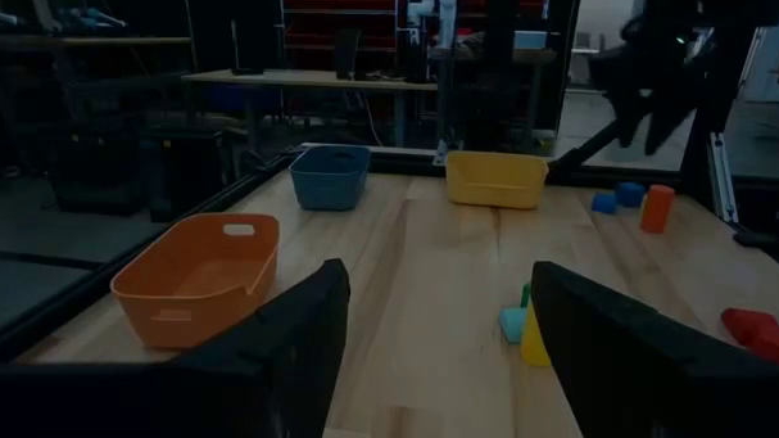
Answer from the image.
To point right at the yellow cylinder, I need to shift 8.6 cm right and 16.0 cm down.
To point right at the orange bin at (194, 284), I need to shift 22.6 cm left and 15.3 cm down.
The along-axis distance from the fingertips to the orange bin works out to 26.5 cm.
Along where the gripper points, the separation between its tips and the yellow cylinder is 17.2 cm.
